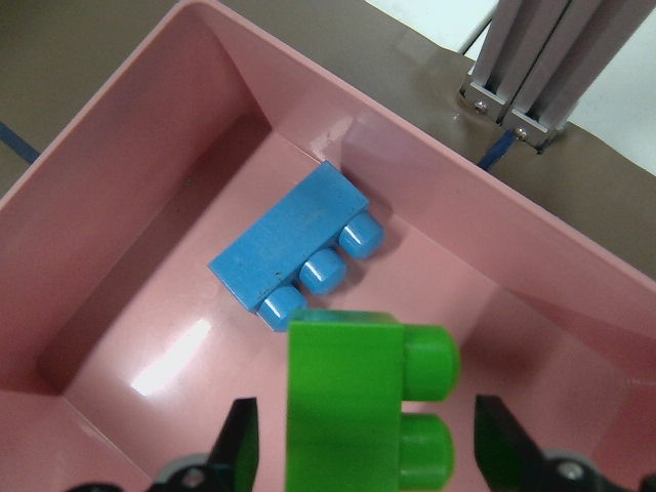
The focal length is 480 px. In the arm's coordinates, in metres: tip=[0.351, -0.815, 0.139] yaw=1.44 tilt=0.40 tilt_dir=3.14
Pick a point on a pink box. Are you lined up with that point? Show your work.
Pink box: at (130, 351)
Spot straight below the gripper: (365, 417)
Gap right in the picture ≈ -0.145 m
Gap up in the picture ≈ 0.034 m
Picture right, in the arm's axes = (cos(yaw), sin(yaw)) = (cos(1.44), sin(1.44)) = (0.130, 0.991)
Picture up, in the arm's axes = (-sin(yaw), cos(yaw)) = (-0.991, 0.130)
Move = gap right * picture right + gap up * picture up = -0.145 * (0.130, 0.991) + 0.034 * (-0.991, 0.130) = (-0.053, -0.139) m
Goal = tip + move = (0.351, -0.815) + (-0.053, -0.139) = (0.298, -0.954) m
Length of the move = sqrt((-0.053)^2 + (-0.139)^2) = 0.149 m
Lined up (within 0.02 m)? 0.149 >= 0.02, so no
